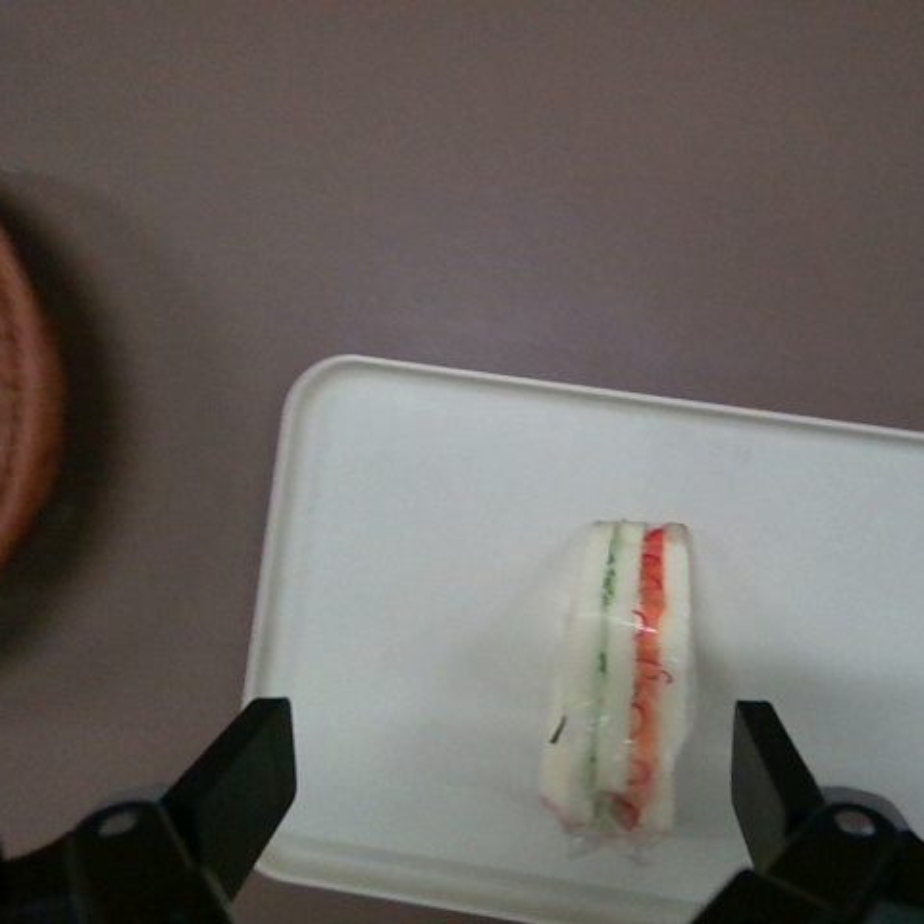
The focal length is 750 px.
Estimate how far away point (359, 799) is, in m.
0.379
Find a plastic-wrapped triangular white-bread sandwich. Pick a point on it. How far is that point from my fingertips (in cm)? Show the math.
Where the fingertips would meet: pixel (519, 711), depth ≈ 16.3 cm
Plastic-wrapped triangular white-bread sandwich: pixel (618, 722), depth ≈ 33.2 cm
Ahead = object depth - fingertip depth = 33.2 - 16.3 = 16.9 cm
Right of the fingertips ≈ 3.2 cm
Down from the fingertips ≈ 5.9 cm
Straight-line distance = √(ahead² + right² + down²) = √(16.9² + 3.2² + 5.9²) = 18.2 cm
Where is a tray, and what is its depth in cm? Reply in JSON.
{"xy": [871, 559], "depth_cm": 36.8}
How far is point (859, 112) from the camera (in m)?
0.374
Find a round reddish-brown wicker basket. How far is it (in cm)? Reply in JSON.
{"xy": [6, 370], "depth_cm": 33.8}
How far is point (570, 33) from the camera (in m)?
0.383
